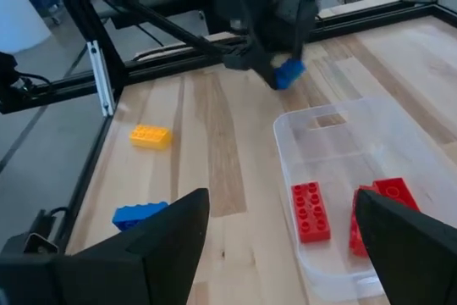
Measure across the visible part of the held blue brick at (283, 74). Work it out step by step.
True span ~ 5.4 cm
Endpoints: (275, 83), (299, 60)
Span in the image = sqrt((299 - 275)**2 + (83 - 60)**2) = 33 px
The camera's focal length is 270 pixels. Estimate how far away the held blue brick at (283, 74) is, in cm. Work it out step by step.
Distance = focal length * true span / span in the image = 270 * 5.4 / 33 = 44.2 cm
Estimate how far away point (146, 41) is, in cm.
75.4
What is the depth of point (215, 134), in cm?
44.7
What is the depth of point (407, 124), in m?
0.39
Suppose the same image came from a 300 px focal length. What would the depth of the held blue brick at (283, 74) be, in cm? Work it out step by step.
Distance = focal length * true span / span in the image = 300 * 5.4 / 33 = 49.1 cm
